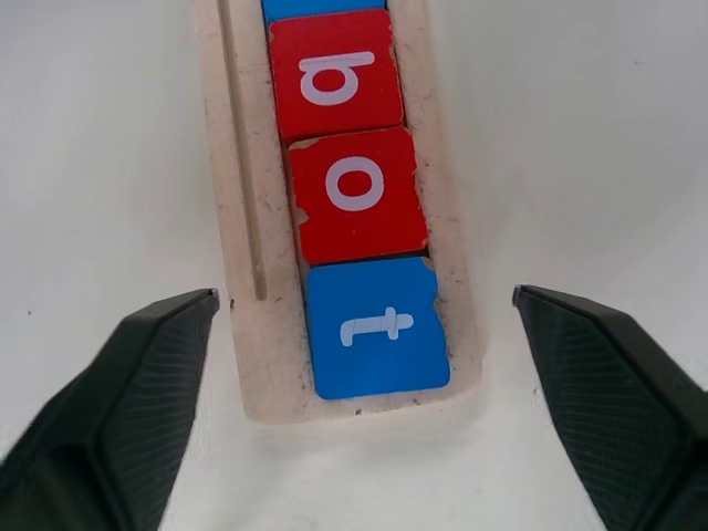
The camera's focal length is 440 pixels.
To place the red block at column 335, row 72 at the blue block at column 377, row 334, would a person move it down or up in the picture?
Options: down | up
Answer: down
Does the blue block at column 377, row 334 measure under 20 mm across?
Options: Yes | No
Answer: No
